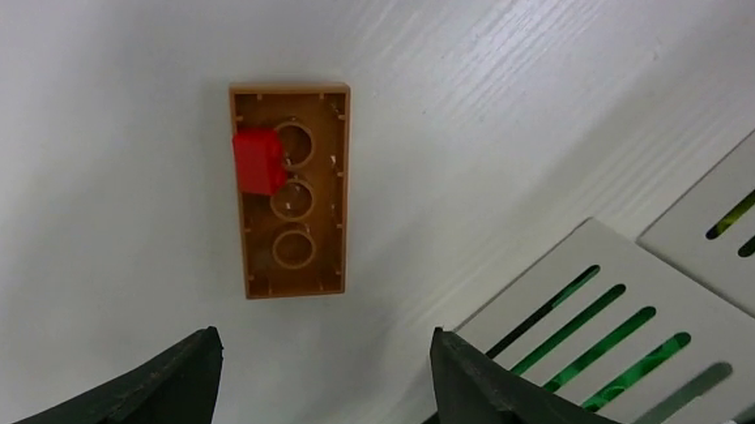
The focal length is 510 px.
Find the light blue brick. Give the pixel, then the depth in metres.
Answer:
This photo doesn't show any light blue brick.
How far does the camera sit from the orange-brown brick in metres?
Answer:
0.153 metres, roughly.
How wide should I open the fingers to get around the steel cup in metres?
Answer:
I can't find the steel cup in this picture.
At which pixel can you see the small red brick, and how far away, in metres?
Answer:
(256,162), 0.135 metres
